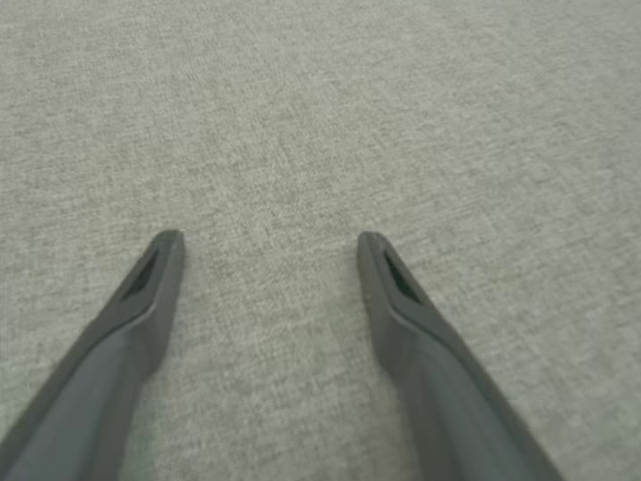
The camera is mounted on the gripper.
Ranking point (x=401, y=392) and point (x=330, y=50) by distance from the camera, which comes out farther?
point (x=330, y=50)

Ranking point (x=338, y=297) and point (x=27, y=445) by distance from the camera, which comes out farther?
point (x=338, y=297)

Can you tell if point (x=598, y=245) is more than 5 cm away from the camera?
Yes

